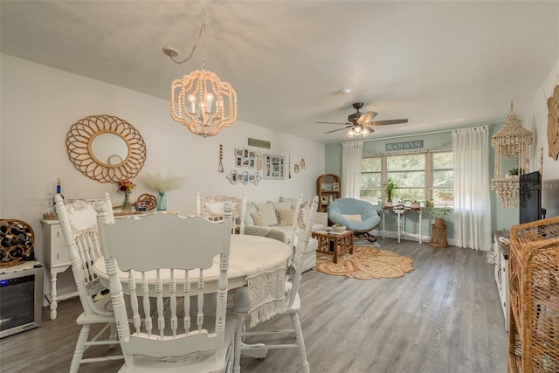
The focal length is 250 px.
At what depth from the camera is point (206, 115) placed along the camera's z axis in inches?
81.1

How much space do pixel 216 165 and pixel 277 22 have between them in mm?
2755

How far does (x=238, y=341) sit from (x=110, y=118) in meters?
2.91

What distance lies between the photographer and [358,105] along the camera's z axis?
3.58 m

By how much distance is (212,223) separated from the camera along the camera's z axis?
0.92 meters

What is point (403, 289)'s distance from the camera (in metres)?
2.98

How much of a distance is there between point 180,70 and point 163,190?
154 cm

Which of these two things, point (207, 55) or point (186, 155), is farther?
point (186, 155)

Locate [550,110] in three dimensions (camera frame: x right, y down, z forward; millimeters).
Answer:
(2557, -716, 2398)

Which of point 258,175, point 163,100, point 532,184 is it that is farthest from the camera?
point 258,175

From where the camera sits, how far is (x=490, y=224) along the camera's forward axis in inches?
188

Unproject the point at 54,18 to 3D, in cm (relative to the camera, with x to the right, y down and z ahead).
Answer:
(-165, -123, 186)

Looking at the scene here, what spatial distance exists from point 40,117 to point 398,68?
3651mm

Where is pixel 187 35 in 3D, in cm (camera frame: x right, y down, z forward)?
(-74, -122, 205)

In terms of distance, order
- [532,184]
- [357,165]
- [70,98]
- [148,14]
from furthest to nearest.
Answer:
[357,165] → [70,98] → [532,184] → [148,14]

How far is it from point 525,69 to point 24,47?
4755mm

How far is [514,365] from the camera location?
131 cm

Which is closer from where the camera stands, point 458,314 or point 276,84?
point 458,314

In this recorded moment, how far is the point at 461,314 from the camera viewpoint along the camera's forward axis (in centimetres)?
239

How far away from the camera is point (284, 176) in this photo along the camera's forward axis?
5738 millimetres

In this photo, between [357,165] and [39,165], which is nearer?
[39,165]

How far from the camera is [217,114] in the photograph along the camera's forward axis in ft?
6.90

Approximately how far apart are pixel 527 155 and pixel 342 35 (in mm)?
3419
